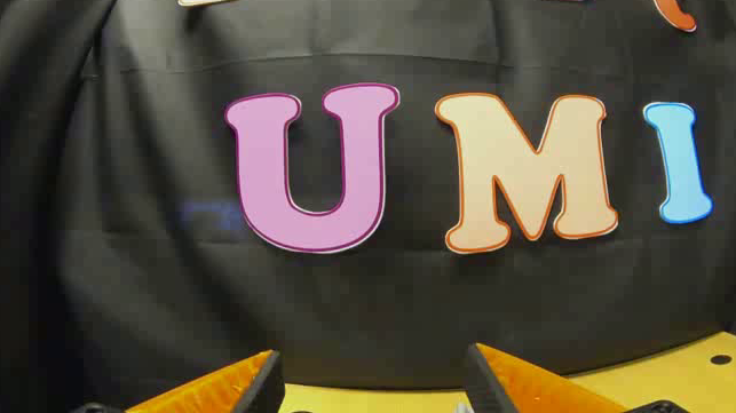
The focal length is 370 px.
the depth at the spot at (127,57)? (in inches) 23.4
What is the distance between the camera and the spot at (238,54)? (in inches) 24.1
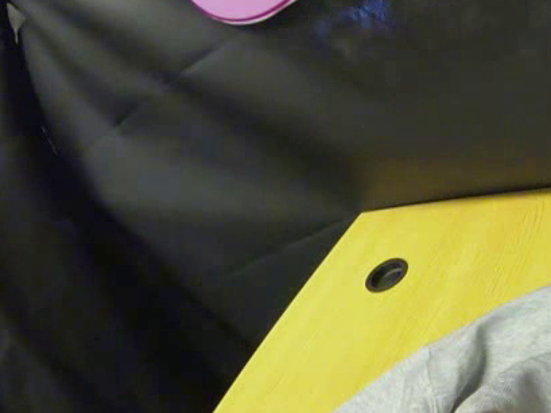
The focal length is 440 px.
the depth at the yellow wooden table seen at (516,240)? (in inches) 14.3
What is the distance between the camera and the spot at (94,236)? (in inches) 30.6
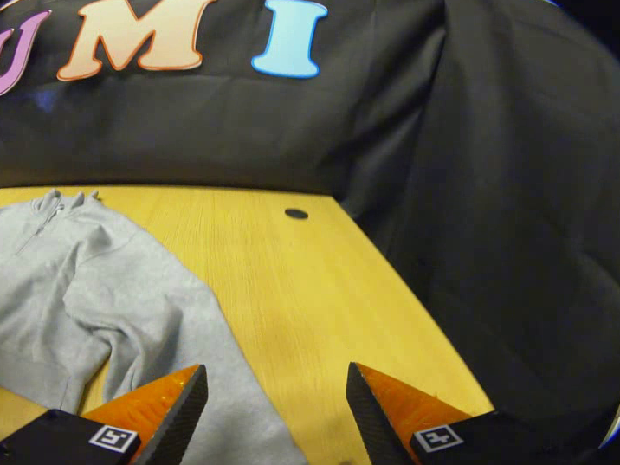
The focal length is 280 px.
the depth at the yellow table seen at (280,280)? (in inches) 15.8
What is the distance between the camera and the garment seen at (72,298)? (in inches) 8.8
